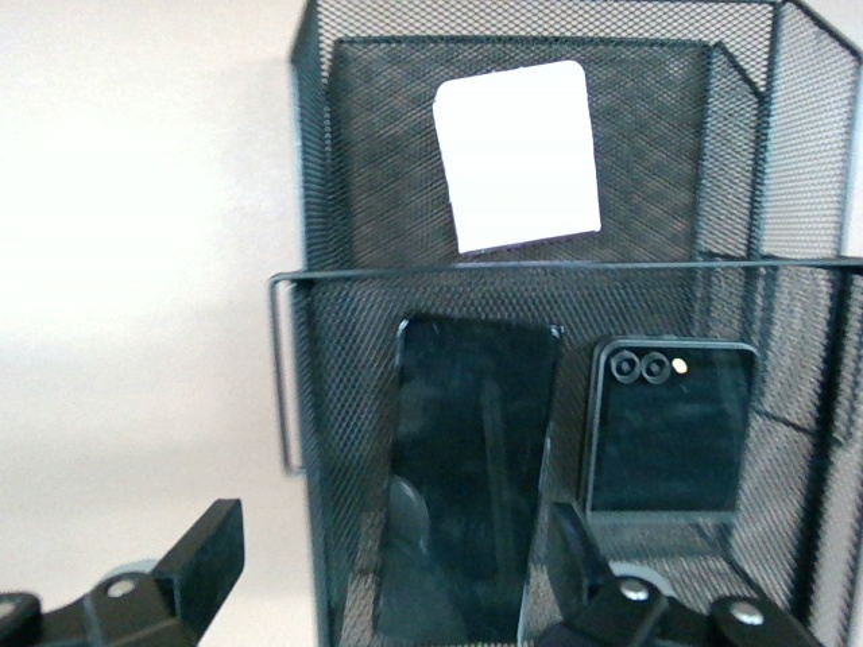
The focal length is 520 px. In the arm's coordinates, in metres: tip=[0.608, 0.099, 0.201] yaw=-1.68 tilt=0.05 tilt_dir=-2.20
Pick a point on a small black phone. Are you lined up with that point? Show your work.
Small black phone: pixel (669, 398)
Spot straight below the gripper: (402, 439)
Offset right in the image ~ 0.118 m
Offset up in the image ~ 0.018 m
Image right, in the arm's axes = (cos(yaw), sin(yaw)) = (cos(-1.68), sin(-1.68)) = (-0.109, -0.994)
Image up, in the arm's axes = (-sin(yaw), cos(yaw)) = (0.994, -0.109)
Move = offset right * image right + offset up * image up = 0.118 * (-0.109, -0.994) + 0.018 * (0.994, -0.109) = (0.005, -0.119) m
Goal = tip + move = (0.608, 0.099) + (0.005, -0.119) = (0.613, -0.020) m
Length of the move = sqrt(0.005**2 + (-0.119)**2) = 0.119 m
Lined up (within 0.02 m)? 0.119 >= 0.02, so no
